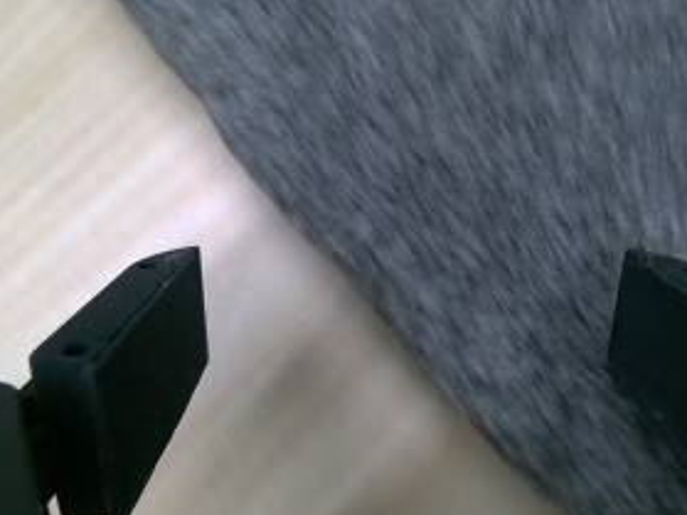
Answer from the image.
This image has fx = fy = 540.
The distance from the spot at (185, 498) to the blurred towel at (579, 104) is 0.126 m.
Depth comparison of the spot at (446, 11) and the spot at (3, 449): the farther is the spot at (446, 11).
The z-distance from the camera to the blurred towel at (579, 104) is 0.121 m.
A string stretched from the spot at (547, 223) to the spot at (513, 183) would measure 0.012 m.
